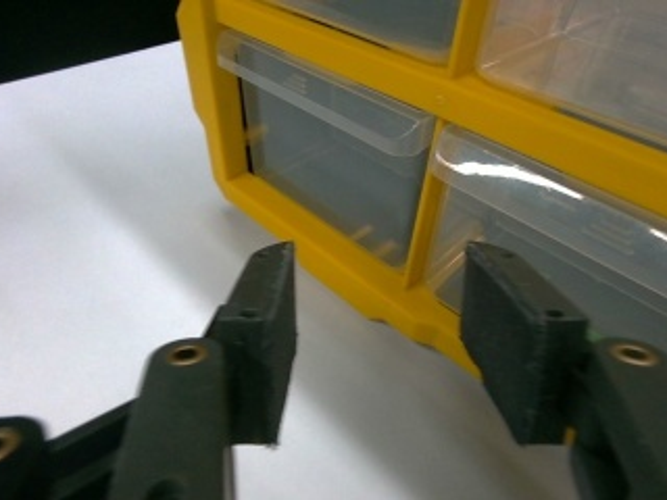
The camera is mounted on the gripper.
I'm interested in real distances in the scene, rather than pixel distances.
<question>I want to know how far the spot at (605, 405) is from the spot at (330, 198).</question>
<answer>6.7 inches</answer>
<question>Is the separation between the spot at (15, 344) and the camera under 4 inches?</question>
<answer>no</answer>
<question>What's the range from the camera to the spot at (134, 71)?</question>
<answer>16.5 inches</answer>
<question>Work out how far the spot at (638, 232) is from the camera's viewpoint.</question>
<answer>4.6 inches</answer>
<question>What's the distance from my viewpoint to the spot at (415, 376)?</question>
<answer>7.7 inches</answer>
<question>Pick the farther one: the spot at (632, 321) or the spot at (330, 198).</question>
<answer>the spot at (330, 198)</answer>
